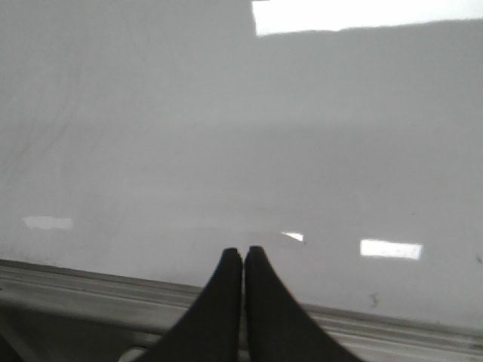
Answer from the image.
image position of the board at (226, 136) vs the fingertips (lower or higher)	Higher.
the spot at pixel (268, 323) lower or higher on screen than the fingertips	Lower.
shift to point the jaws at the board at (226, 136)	Left: 0.8 centimetres / up: 2.8 centimetres.
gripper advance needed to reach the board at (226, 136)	6.3 centimetres.
